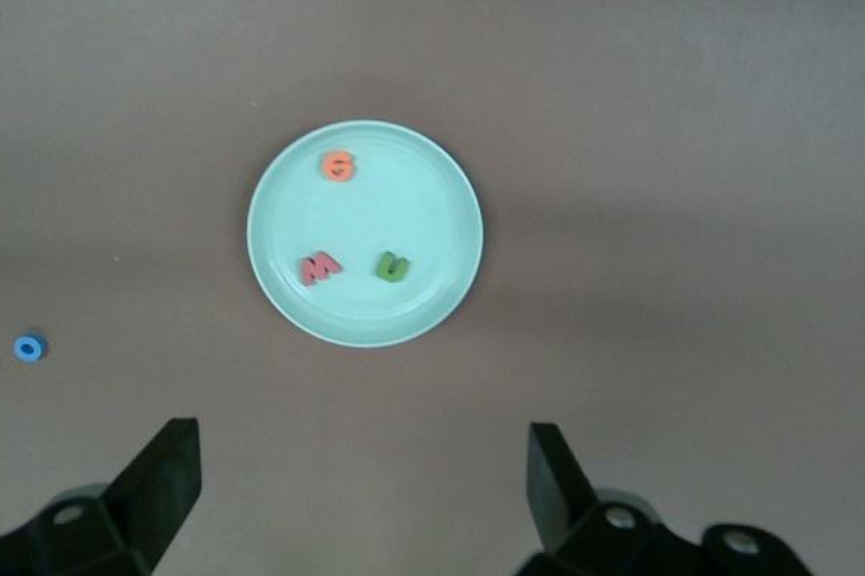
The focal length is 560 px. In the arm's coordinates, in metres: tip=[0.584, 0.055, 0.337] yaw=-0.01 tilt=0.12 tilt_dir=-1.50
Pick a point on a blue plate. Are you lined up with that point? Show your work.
Blue plate: at (404, 203)
Spot straight below the gripper: (385, 212)
Error right in the image ≈ 0.016 m
Error up in the image ≈ 0.007 m
Image right, in the arm's axes = (cos(yaw), sin(yaw)) = (cos(-0.01), sin(-0.01)) = (1.000, -0.010)
Image up, in the arm's axes = (-sin(yaw), cos(yaw)) = (0.010, 1.000)
Move = error right × image right + error up × image up = 0.016 × (1.000, -0.010) + 0.007 × (0.010, 1.000) = (0.016, 0.007) m
New position = tip + move = (0.584, 0.055) + (0.016, 0.007) = (0.600, 0.062) m
Length of the move = √(0.016² + 0.007²) = 0.017 m
Lined up (within 0.02 m)? 0.017 < 0.02, so yes
